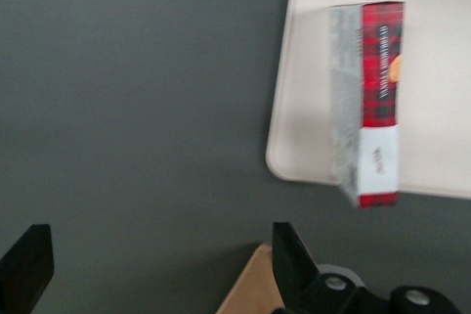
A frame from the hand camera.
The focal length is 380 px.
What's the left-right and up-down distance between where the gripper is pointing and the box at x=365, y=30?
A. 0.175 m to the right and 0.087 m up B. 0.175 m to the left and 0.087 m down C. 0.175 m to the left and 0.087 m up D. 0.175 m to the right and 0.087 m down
A.
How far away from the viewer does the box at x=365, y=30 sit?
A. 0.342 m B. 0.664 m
A.
